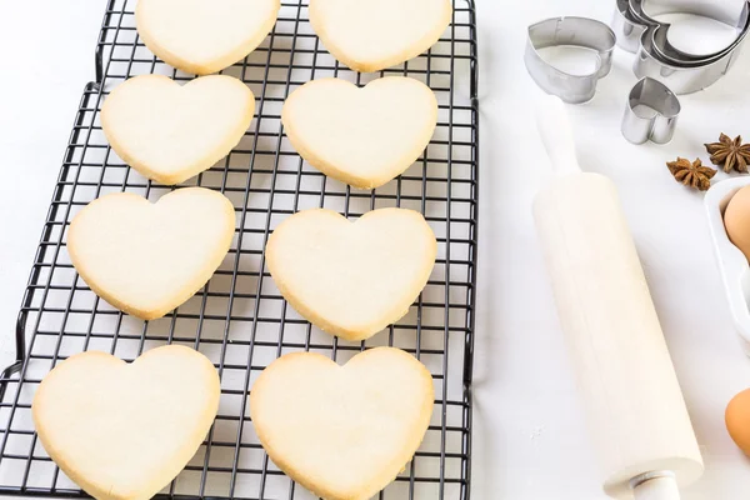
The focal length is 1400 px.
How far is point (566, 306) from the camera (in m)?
0.821
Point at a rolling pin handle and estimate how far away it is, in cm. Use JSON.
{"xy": [556, 135], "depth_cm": 88.1}
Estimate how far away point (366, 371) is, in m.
0.802
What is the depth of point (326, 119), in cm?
90.2
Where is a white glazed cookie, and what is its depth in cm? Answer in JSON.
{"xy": [351, 268], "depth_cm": 83.5}
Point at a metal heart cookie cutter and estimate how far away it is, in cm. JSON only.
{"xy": [573, 39], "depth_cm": 98.3}
